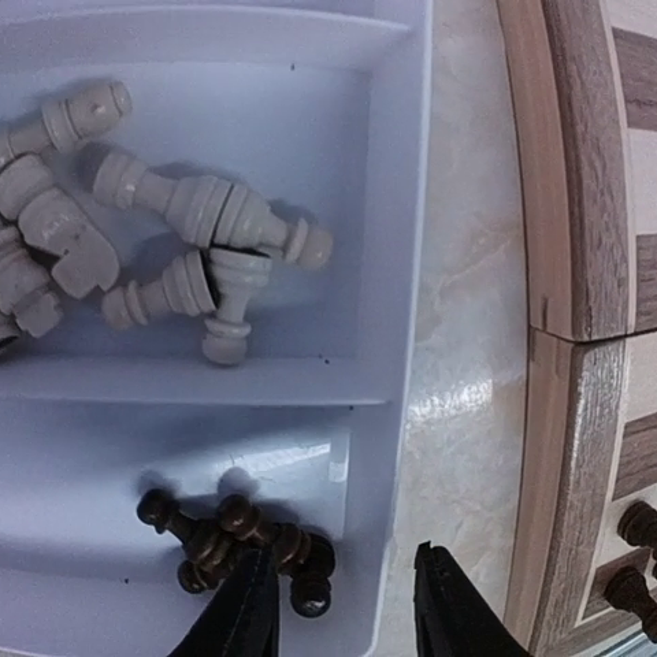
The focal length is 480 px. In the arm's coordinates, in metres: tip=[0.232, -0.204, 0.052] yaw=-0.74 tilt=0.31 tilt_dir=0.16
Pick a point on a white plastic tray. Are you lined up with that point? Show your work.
White plastic tray: pixel (297, 99)
Going straight down, the gripper lands at: (313, 471)
Gap right in the picture ≈ -0.001 m
Gap up in the picture ≈ 0.103 m
Picture right, in the arm's axes = (cos(yaw), sin(yaw)) = (cos(-0.74), sin(-0.74)) = (0.738, -0.674)
Picture up, in the arm's axes = (-sin(yaw), cos(yaw)) = (0.674, 0.738)
Move = gap right × picture right + gap up × picture up = -0.001 × (0.738, -0.674) + 0.103 × (0.674, 0.738) = (0.069, 0.077) m
New position = tip + move = (0.232, -0.204) + (0.069, 0.077) = (0.301, -0.127) m
Distance to move = √(0.069² + 0.077²) = 0.103 m
Lined up (within 0.02 m)? 0.103 ≥ 0.02, so no
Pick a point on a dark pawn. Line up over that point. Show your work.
Dark pawn: pixel (628, 594)
Going straight down, the gripper lands at: (313, 471)
Gap right in the picture ≈ 0.111 m
Gap up in the picture ≈ -0.059 m
Picture right, in the arm's axes = (cos(yaw), sin(yaw)) = (cos(-0.74), sin(-0.74)) = (0.738, -0.674)
Picture up, in the arm's axes = (-sin(yaw), cos(yaw)) = (0.674, 0.738)
Move = gap right × picture right + gap up × picture up = 0.111 × (0.738, -0.674) + (-0.059) × (0.674, 0.738) = (0.042, -0.118) m
New position = tip + move = (0.232, -0.204) + (0.042, -0.118) = (0.274, -0.322) m
Distance to move = √(0.042² + (-0.118)²) = 0.125 m
Lined up before the move (within 0.02 m)? 0.125 ≥ 0.02, so no
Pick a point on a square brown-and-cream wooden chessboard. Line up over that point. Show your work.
Square brown-and-cream wooden chessboard: pixel (646, 96)
Going straight down, the gripper lands at: (313, 471)
Gap right in the picture ≈ 0.094 m
Gap up in the picture ≈ 0.110 m
Picture right, in the arm's axes = (cos(yaw), sin(yaw)) = (cos(-0.74), sin(-0.74)) = (0.738, -0.674)
Picture up, in the arm's axes = (-sin(yaw), cos(yaw)) = (0.674, 0.738)
Move = gap right × picture right + gap up × picture up = 0.094 × (0.738, -0.674) + 0.110 × (0.674, 0.738) = (0.144, 0.018) m
New position = tip + move = (0.232, -0.204) + (0.144, 0.018) = (0.376, -0.186) m
Distance to move = √(0.144² + 0.018²) = 0.145 m
Lined up before the move (within 0.02 m)? 0.145 ≥ 0.02, so no
